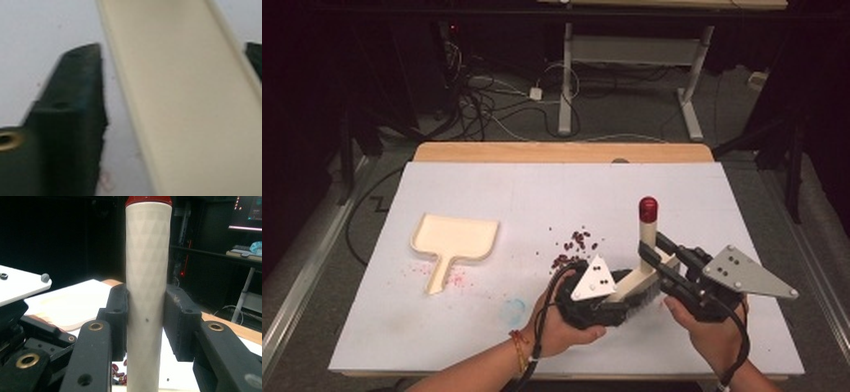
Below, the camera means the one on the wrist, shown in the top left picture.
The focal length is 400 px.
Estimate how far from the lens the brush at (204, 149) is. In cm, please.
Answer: 8.3
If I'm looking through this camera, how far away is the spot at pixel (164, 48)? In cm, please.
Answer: 10.3
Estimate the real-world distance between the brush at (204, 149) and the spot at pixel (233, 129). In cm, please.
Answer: 0.8
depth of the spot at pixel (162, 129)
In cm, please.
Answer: 8.8
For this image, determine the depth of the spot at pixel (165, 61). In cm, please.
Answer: 10.0
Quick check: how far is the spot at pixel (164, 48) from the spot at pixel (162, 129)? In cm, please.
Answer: 2.5
